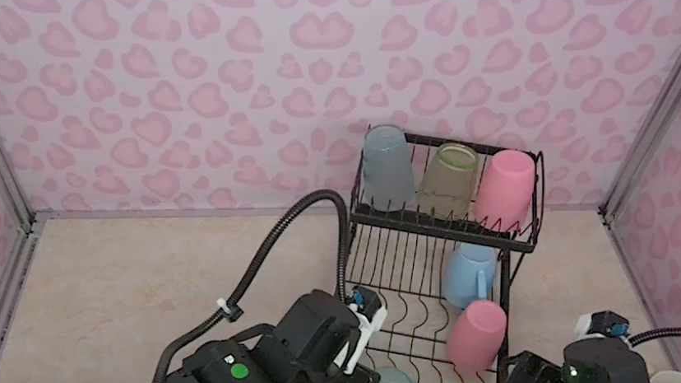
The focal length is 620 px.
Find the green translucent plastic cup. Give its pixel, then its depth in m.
(443, 196), 0.938 m
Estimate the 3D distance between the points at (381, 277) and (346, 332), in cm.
53.5
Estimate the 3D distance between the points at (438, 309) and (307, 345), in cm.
56.6
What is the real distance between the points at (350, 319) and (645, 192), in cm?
87.3
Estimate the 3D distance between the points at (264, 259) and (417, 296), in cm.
55.6
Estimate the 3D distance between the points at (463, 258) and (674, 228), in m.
0.417
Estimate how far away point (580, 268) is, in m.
1.142
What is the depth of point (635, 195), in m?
1.203
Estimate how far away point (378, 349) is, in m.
1.008
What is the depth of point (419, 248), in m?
1.139
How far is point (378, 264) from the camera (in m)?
1.116
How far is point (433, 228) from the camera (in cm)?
86.6
